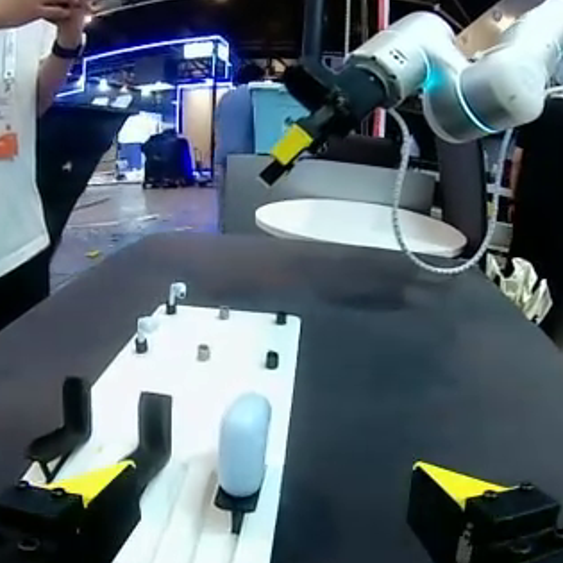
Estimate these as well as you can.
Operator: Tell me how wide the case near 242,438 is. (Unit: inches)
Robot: The case near 242,438: about 0.9in.
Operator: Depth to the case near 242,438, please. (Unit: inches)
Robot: The camera is 6.5in from the case near 242,438.
